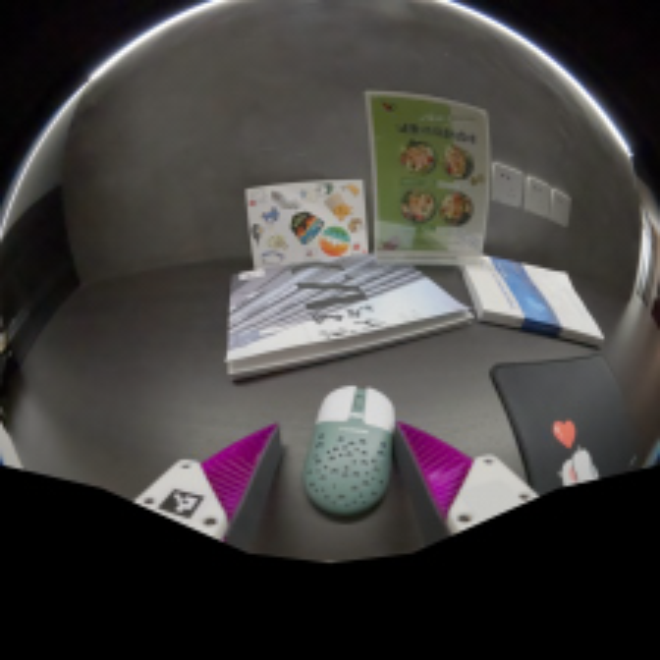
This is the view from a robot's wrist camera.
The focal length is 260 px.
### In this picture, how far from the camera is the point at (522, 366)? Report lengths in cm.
24.3 cm from the camera.

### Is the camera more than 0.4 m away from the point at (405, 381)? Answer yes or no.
no

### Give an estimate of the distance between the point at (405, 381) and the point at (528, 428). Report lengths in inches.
I'd say 5.6 in.

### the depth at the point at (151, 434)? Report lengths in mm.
I'd estimate 186 mm.

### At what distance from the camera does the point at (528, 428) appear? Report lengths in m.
I'd estimate 0.178 m.

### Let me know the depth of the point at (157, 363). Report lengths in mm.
Close to 262 mm.

